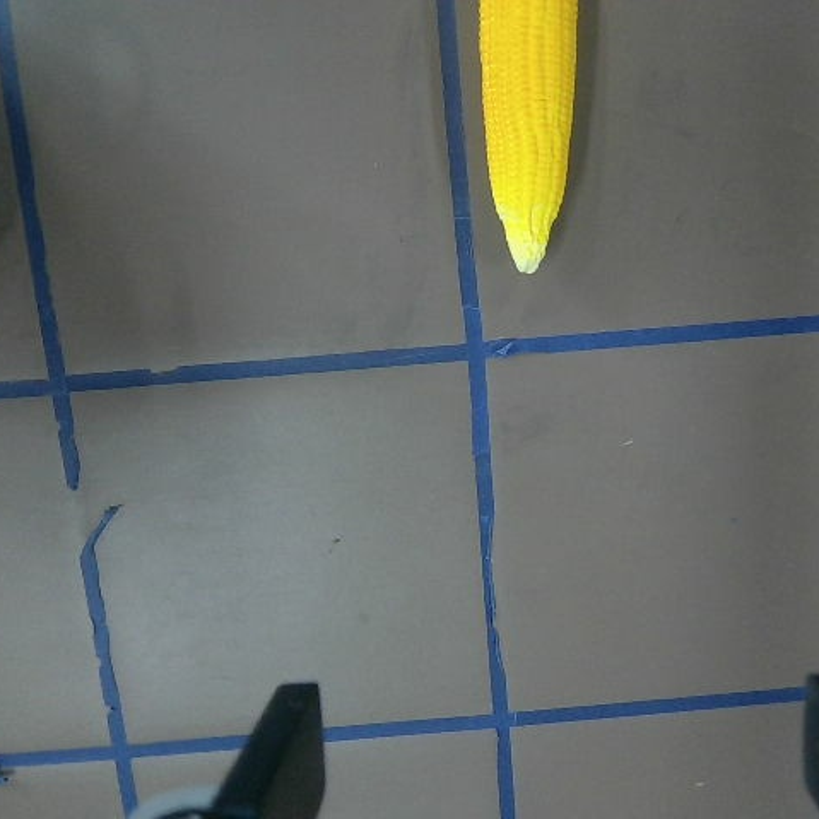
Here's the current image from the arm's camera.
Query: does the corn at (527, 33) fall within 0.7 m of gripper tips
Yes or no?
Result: Yes
